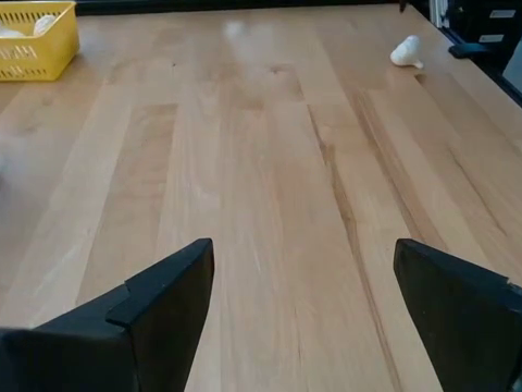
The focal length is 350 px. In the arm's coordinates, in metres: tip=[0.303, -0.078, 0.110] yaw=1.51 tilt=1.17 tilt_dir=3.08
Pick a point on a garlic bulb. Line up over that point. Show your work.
Garlic bulb: pixel (405, 54)
Spot straight below the gripper: below the picture
Offset right in the picture: about 0.152 m
Offset up in the picture: about 0.373 m
Picture right, in the arm's axes = (cos(yaw), sin(yaw)) = (cos(1.51), sin(1.51)) = (0.061, 0.998)
Picture up, in the arm's axes = (-sin(yaw), cos(yaw)) = (-0.998, 0.061)
Move = offset right * picture right + offset up * picture up = 0.152 * (0.061, 0.998) + 0.373 * (-0.998, 0.061) = (-0.363, 0.174) m
Goal = tip + move = (0.303, -0.078) + (-0.363, 0.174) = (-0.060, 0.096) m
Length of the move = sqrt((-0.363)^2 + 0.174^2) = 0.403 m
Already lined up (within 0.02 m)? 0.403 >= 0.02, so no
